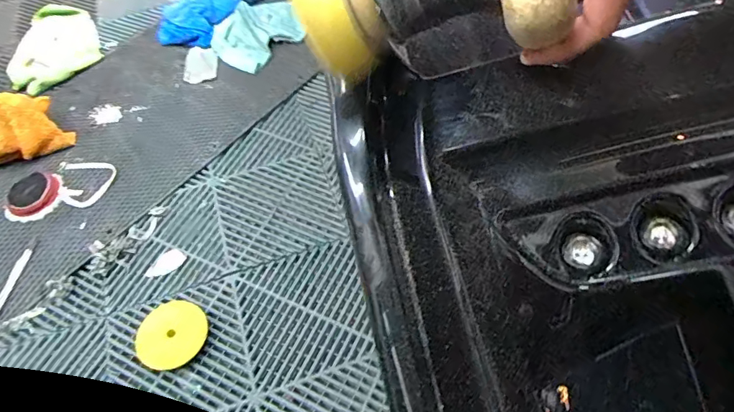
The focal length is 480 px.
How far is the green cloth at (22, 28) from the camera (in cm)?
111.0
